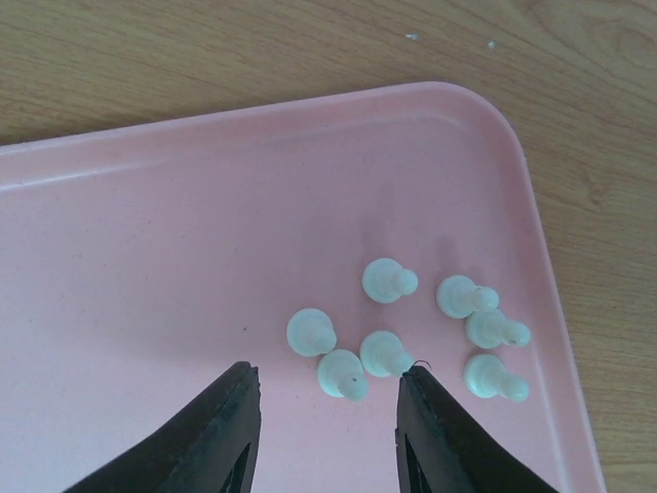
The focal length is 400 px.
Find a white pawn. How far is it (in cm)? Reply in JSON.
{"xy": [487, 377], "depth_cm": 14.5}
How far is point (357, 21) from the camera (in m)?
0.153
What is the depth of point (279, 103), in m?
0.144
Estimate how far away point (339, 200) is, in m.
0.144
